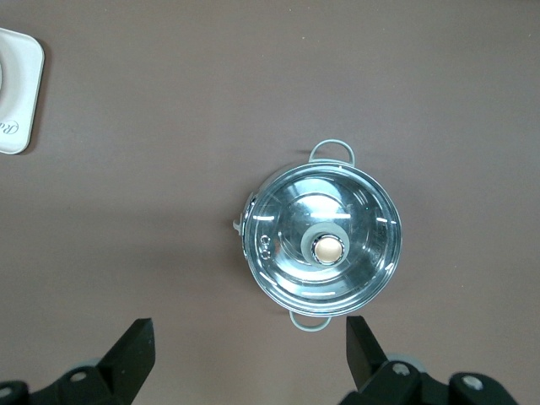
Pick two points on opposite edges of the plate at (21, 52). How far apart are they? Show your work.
True span ≈ 21.1 cm
Opposite edges: (22, 34), (22, 150)
Apparent span = 150 - 34 = 116 px
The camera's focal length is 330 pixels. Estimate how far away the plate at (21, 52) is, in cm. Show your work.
Distance from the camera = focal length * true span / apparent span = 330 * 21.1 / 116 = 60.0 cm
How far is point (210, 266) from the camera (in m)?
0.637
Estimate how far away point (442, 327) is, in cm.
64.5
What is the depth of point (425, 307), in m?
0.641
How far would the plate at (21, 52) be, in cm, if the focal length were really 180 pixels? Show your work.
Distance from the camera = focal length * true span / apparent span = 180 * 21.1 / 116 = 32.7 cm
